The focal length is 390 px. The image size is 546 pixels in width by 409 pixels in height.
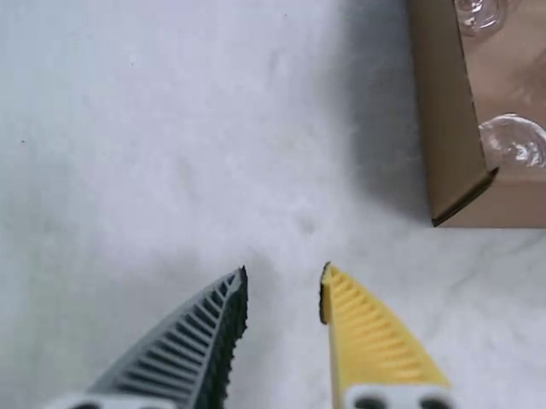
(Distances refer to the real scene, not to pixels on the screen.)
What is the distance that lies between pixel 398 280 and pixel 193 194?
88 mm

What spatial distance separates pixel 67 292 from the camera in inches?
6.06

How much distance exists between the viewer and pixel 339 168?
158 mm

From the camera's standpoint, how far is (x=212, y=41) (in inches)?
6.84

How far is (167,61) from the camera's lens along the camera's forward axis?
0.171m

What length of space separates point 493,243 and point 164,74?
15.4 centimetres

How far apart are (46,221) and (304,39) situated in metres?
0.132

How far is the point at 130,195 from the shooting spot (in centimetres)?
15.6

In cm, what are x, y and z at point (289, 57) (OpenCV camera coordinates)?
(1.1, -6.3, 17.0)

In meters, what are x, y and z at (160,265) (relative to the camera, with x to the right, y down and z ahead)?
(-0.042, 0.026, 0.155)

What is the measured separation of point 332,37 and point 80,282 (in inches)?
5.82

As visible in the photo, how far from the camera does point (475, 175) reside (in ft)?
0.393

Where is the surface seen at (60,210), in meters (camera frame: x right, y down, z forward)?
(-0.081, 0.004, 0.155)

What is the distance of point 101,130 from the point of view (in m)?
0.163

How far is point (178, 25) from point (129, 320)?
0.129m

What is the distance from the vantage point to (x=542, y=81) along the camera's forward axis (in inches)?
6.41

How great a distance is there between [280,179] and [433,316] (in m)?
0.079

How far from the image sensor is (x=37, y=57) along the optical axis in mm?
174
